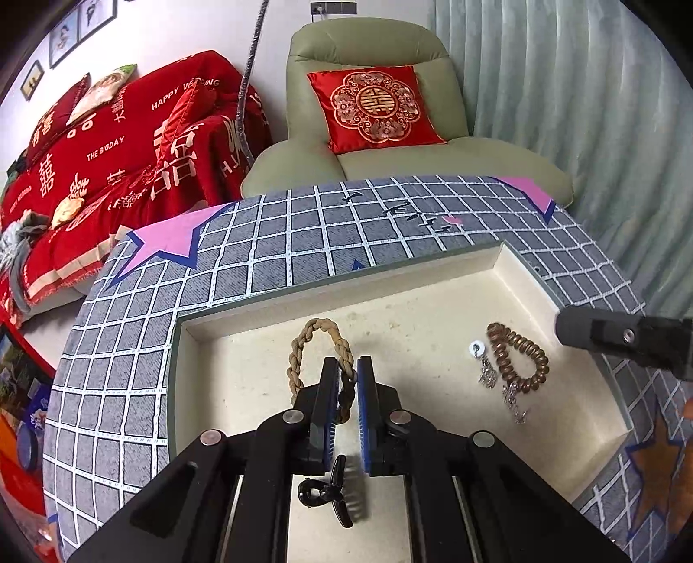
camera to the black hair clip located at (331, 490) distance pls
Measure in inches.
4.4 inches
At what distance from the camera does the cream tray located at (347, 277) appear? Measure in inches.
7.7 inches
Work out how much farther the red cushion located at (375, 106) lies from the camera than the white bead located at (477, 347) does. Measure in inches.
21.8 inches
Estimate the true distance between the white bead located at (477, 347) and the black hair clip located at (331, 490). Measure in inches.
5.3 inches
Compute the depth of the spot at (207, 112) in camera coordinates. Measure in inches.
28.0 inches
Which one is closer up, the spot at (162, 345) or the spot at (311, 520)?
the spot at (311, 520)
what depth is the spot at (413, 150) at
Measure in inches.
29.4 inches
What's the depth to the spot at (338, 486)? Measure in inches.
4.5 inches
